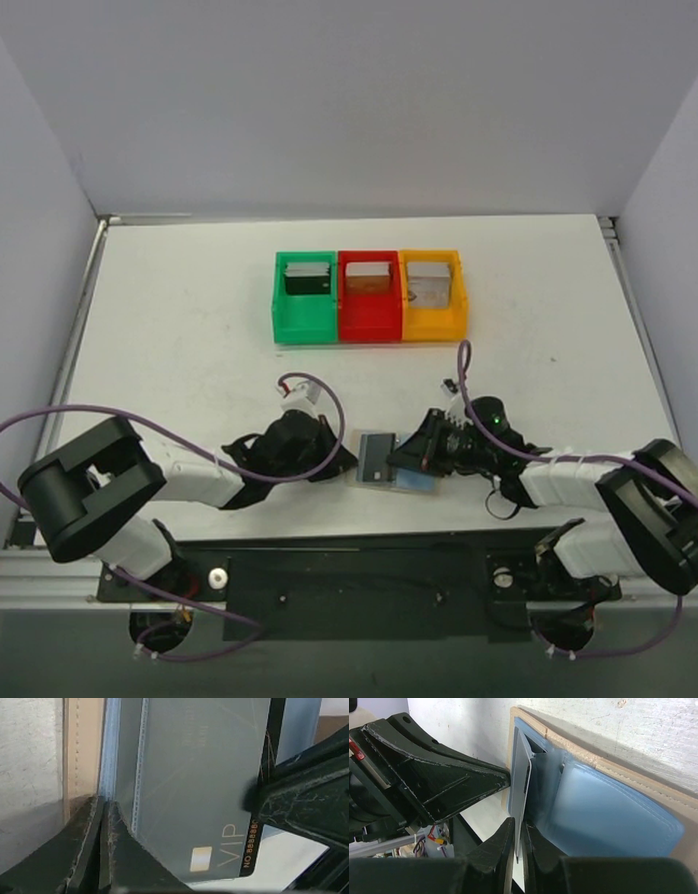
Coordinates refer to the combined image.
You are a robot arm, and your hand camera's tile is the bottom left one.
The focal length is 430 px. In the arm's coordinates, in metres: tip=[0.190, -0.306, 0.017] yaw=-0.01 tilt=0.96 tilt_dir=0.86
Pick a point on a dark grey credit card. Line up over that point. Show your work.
Dark grey credit card: at (205, 766)
Where the gripper would land: (91, 804)
Error right in the picture ≈ 0.037 m
Error up in the picture ≈ 0.012 m
Picture right, in the arm's axes = (cos(yaw), sin(yaw)) = (cos(-0.01), sin(-0.01)) = (1.000, -0.010)
Picture up, in the arm's axes = (-sin(yaw), cos(yaw)) = (0.010, 1.000)
Move = error right × picture right + error up × picture up = 0.037 × (1.000, -0.010) + 0.012 × (0.010, 1.000) = (0.037, 0.012) m
Goal = tip + move = (0.190, -0.306) + (0.037, 0.012) = (0.227, -0.294) m
Length of the move = √(0.037² + 0.012²) = 0.039 m
Lined up to begin with (within 0.02 m)? 0.039 ≥ 0.02, so no
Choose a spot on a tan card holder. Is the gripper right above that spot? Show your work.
Tan card holder: at (86, 712)
Where the gripper would land: (91, 804)
Error right in the picture ≈ -0.005 m
Error up in the picture ≈ 0.034 m
Picture right, in the arm's axes = (cos(yaw), sin(yaw)) = (cos(-0.01), sin(-0.01)) = (1.000, -0.010)
Picture up, in the arm's axes = (-sin(yaw), cos(yaw)) = (0.010, 1.000)
Move = error right × picture right + error up × picture up = -0.005 × (1.000, -0.010) + 0.034 × (0.010, 1.000) = (-0.005, 0.034) m
Goal = tip + move = (0.190, -0.306) + (-0.005, 0.034) = (0.185, -0.272) m
Length of the move = √((-0.005)² + 0.034²) = 0.034 m
Lined up (within 0.02 m)? 0.034 ≥ 0.02, so no
